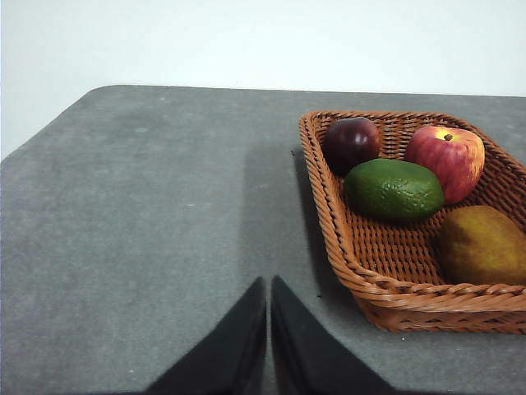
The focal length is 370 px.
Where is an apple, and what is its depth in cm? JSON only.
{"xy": [445, 160], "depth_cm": 33.3}
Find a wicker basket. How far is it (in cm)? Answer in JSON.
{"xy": [386, 288], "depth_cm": 20.5}
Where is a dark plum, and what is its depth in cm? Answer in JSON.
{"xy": [350, 143], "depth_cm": 37.8}
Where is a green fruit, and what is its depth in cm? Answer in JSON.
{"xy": [394, 188], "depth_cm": 31.0}
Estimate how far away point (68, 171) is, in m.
0.410
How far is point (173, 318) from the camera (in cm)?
25.2
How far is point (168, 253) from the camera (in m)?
0.306
